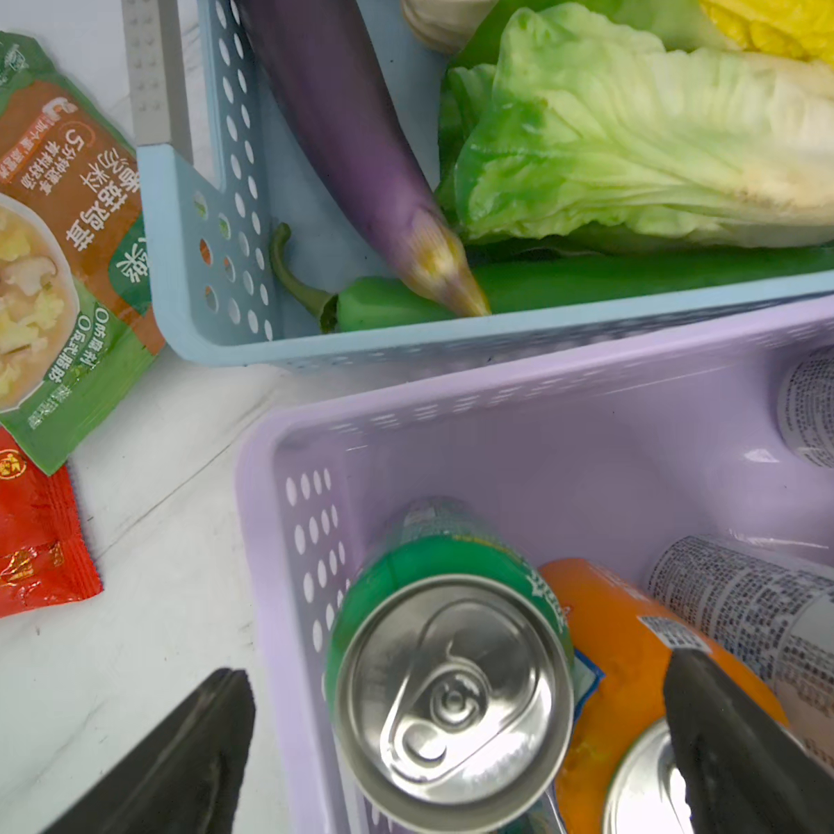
Which side edge of the image, left or right, would the orange can at (x=628, y=632) reach if pushed sideways along the longest route out? left
To widen the gap between the green can at (x=447, y=667) and the orange can at (x=628, y=632) by moving only the green can at (x=447, y=667), should it be shoved right or left in the image? left
